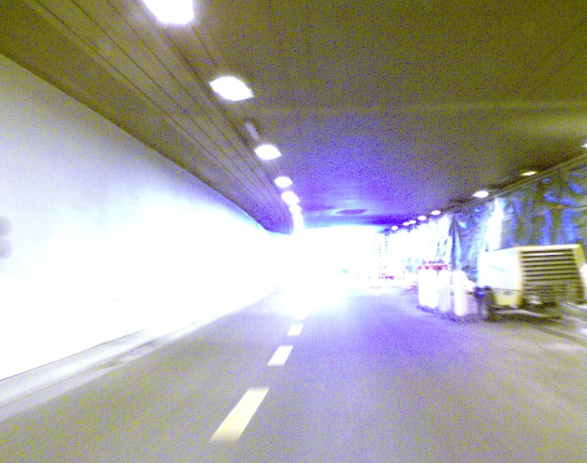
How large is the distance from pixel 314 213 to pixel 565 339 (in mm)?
19812

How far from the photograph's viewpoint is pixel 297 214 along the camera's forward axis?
27.6 m

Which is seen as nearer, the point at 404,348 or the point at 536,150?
the point at 404,348

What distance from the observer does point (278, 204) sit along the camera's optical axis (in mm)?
22898

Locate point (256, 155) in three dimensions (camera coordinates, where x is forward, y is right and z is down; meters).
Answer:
(11.55, -0.80, -1.77)

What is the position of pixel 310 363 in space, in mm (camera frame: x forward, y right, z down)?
(7695, 316, 2191)

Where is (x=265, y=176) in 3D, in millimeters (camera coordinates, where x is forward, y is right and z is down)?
(15067, -760, -1687)

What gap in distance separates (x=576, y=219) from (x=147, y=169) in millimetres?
11882

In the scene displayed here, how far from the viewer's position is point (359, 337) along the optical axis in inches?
391

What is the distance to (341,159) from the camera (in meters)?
12.9

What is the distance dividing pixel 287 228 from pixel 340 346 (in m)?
30.1

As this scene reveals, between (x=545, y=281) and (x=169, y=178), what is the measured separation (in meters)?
9.70

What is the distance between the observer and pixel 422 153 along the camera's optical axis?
12568 mm

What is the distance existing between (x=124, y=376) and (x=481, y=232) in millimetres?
18640

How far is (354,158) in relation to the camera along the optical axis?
42.1 feet

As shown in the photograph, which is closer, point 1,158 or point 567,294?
point 1,158

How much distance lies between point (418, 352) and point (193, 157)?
7.60m

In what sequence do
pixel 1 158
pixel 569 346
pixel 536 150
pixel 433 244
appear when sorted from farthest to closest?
pixel 433 244, pixel 536 150, pixel 569 346, pixel 1 158

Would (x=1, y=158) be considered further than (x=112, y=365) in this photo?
No

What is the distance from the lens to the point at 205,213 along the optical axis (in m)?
16.9

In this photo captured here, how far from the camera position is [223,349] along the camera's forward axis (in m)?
9.44

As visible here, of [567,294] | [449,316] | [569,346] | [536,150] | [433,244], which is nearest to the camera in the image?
[569,346]

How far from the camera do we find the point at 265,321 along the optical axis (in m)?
13.6
